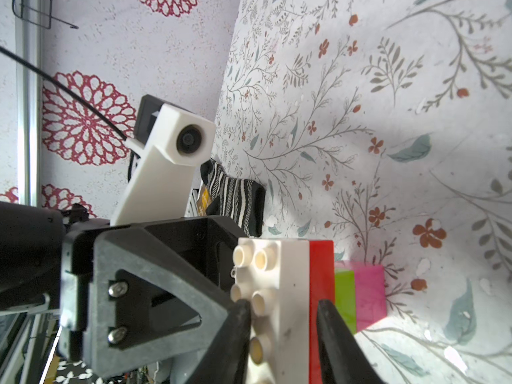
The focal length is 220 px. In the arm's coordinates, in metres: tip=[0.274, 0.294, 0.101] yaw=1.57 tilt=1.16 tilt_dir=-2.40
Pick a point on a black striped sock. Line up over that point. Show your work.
Black striped sock: pixel (237, 196)
Where the gripper would land: (402, 295)
Error right in the picture ≈ -0.256 m
Error up in the picture ≈ 0.109 m
Picture right, in the arm's axes = (cos(yaw), sin(yaw)) = (cos(1.57), sin(1.57)) = (0.001, 1.000)
Picture up, in the arm's axes = (-sin(yaw), cos(yaw)) = (-1.000, 0.001)
Move = error right × picture right + error up × picture up = -0.256 × (0.001, 1.000) + 0.109 × (-1.000, 0.001) = (-0.109, -0.256) m
Target = tip + move = (0.274, 0.294) + (-0.109, -0.256) = (0.165, 0.038) m
Distance to move = √((-0.109)² + (-0.256)²) = 0.278 m
Lined up before moving (within 0.02 m)? 0.278 ≥ 0.02, so no
